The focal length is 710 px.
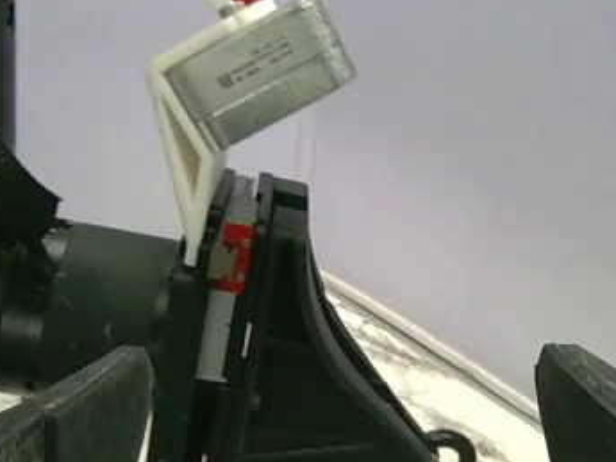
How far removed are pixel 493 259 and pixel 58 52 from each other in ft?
1.586

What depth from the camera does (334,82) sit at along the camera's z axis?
0.591 feet

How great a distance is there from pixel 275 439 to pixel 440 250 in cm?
61.8

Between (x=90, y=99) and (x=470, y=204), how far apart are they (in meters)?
0.408

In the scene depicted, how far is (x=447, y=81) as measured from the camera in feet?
2.505

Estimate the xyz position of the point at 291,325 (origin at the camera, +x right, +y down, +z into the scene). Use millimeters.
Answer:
(-4, 28, 210)

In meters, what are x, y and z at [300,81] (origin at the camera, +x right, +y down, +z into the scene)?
(-0.001, -0.037, 0.179)

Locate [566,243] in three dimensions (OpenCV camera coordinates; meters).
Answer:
(0.265, 0.012, 0.699)

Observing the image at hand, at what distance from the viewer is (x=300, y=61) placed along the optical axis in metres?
0.178

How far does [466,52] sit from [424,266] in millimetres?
254

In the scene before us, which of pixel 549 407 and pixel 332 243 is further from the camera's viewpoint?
pixel 332 243

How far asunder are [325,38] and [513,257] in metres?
0.617

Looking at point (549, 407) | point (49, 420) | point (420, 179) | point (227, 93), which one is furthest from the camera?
point (420, 179)

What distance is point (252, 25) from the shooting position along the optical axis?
0.572ft

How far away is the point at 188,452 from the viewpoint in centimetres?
20.9

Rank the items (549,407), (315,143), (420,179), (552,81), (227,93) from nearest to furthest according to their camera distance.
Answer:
(549,407), (227,93), (552,81), (420,179), (315,143)

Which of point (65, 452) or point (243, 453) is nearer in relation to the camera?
point (65, 452)

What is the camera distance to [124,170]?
30.73 inches

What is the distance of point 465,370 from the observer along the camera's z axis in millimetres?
801

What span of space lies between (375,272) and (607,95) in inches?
14.50

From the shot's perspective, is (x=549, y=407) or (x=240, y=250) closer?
(x=549, y=407)

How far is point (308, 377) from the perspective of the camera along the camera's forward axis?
0.218 meters

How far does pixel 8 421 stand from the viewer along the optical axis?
4.09 inches
